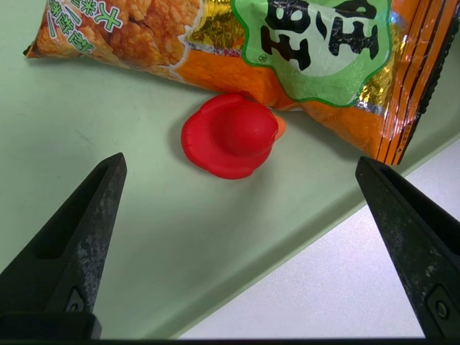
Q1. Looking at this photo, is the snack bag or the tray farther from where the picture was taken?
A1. The tray

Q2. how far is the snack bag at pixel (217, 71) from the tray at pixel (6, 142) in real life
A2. About 5.2 in

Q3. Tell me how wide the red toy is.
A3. About 1.8 in

